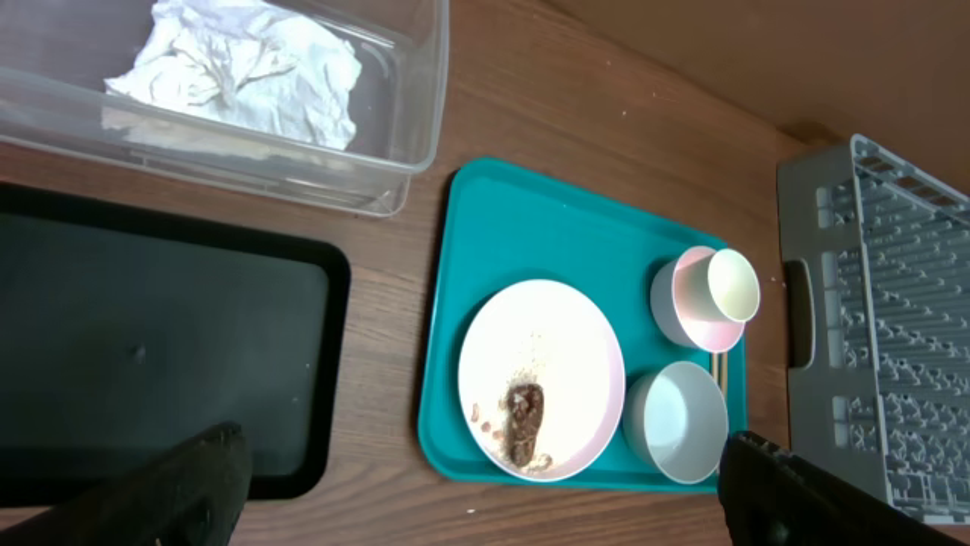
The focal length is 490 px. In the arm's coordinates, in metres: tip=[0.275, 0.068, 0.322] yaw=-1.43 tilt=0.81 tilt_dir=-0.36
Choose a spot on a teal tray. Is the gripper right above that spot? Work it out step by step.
Teal tray: at (534, 228)
Going straight down, the gripper lands at: (294, 404)
Error right in the picture ≈ 0.221 m
Error up in the picture ≈ 0.178 m
Picture right, in the arm's axes = (cos(yaw), sin(yaw)) = (cos(-1.43), sin(-1.43)) = (0.140, -0.990)
Picture up, in the arm's axes = (-sin(yaw), cos(yaw)) = (0.990, 0.140)
Move = error right × picture right + error up × picture up = 0.221 × (0.140, -0.990) + 0.178 × (0.990, 0.140) = (0.207, -0.194) m
New position = tip + move = (0.275, 0.068) + (0.207, -0.194) = (0.482, -0.126) m
Distance to move = √(0.207² + (-0.194)²) = 0.284 m
Lined up (within 0.02 m)? 0.284 ≥ 0.02, so no
